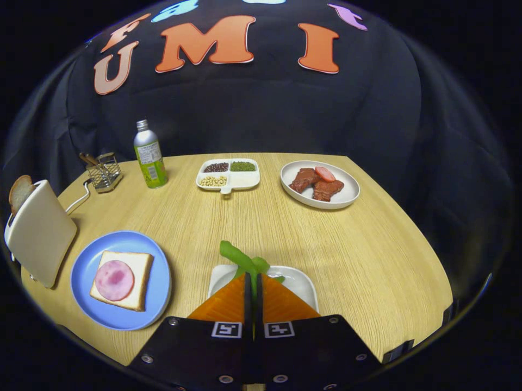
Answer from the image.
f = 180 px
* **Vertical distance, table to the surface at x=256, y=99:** 23 centimeters
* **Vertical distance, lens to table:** 24 centimeters
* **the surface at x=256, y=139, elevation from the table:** 5 centimeters
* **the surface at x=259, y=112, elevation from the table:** 17 centimeters
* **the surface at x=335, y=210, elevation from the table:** 0 centimeters
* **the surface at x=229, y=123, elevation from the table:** 12 centimeters
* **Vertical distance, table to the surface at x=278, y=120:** 13 centimeters
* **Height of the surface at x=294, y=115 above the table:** 16 centimeters
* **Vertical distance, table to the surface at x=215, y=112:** 17 centimeters
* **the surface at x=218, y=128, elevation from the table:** 10 centimeters
